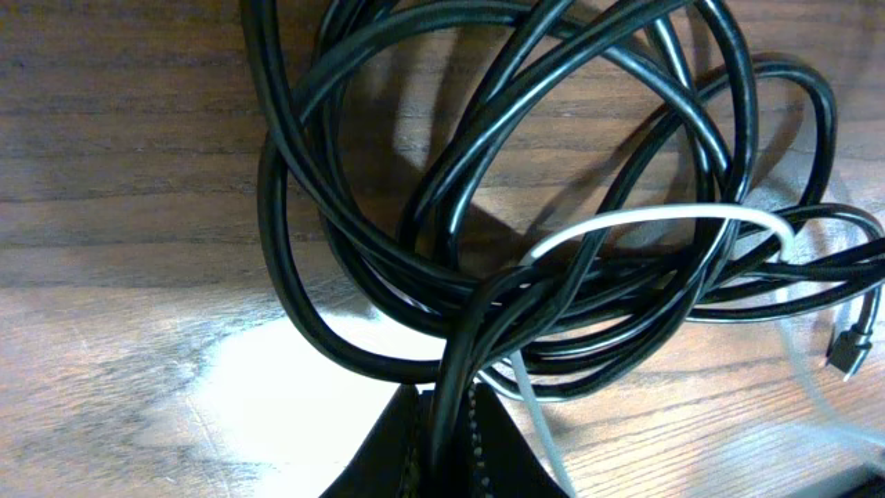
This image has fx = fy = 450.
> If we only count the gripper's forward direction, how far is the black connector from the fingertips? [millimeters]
84 mm
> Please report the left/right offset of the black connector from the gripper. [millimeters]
right: 177 mm
